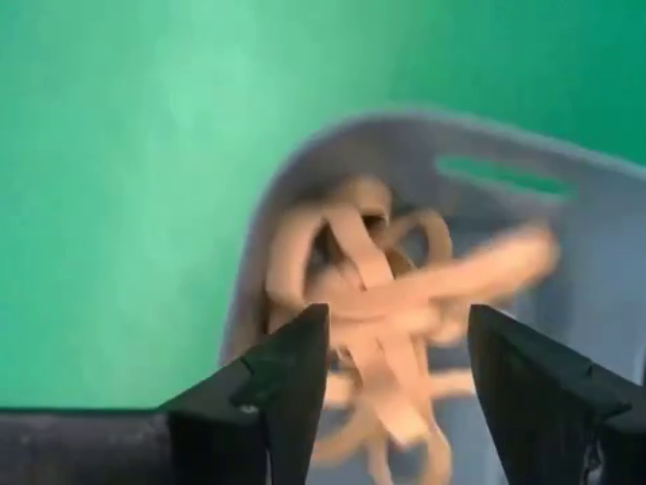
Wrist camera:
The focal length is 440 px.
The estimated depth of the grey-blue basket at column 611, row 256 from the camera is 0.192 metres.
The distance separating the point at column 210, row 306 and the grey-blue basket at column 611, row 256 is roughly 0.200 metres.
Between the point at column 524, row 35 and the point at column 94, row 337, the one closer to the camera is the point at column 94, row 337.
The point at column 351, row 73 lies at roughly 0.252 metres from the camera.
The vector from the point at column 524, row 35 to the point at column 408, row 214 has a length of 0.150 metres.
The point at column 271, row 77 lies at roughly 0.245 metres from the camera.
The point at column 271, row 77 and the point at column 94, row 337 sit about 0.167 metres from each other.
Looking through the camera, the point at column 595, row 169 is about 0.145 metres away.
